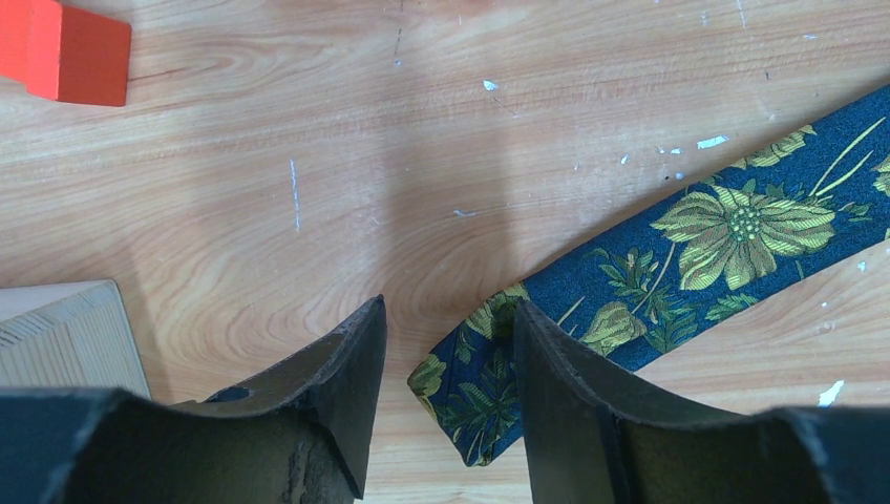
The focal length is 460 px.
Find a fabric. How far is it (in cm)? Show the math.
Location: (783, 214)
Edge pixels: (637, 215), (703, 331)
Size in pixels = √((703 - 637)² + (331 - 215)²) = 133 px
True size ≈ 4.2 cm
Distance = focal length × true size / size in pixels = 460 × 4.2 / 133 = 14.5 cm
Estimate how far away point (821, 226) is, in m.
0.133
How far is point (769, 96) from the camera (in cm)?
13.4
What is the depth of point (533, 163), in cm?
14.2
